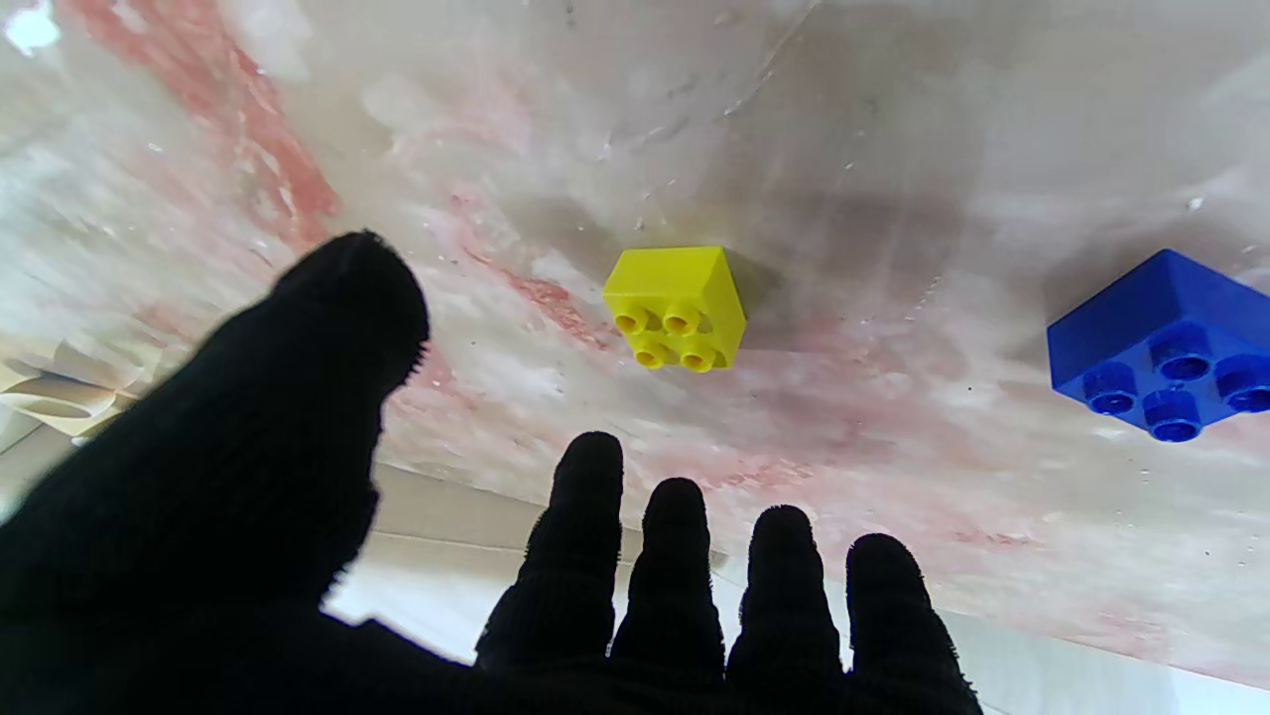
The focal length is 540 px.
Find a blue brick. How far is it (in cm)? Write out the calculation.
Position in the image: (1166, 343)
Edge pixels: (1134, 425), (1204, 265)
Size in the image = sqrt((1204 - 1134)**2 + (425 - 265)**2) = 175 px
Physical size ~ 3.8 cm
Depth = focal length * physical size / size in the image = 540 * 3.8 / 175 = 11.7 cm
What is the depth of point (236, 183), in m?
0.205
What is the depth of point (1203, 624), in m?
0.239
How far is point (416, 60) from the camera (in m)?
0.136
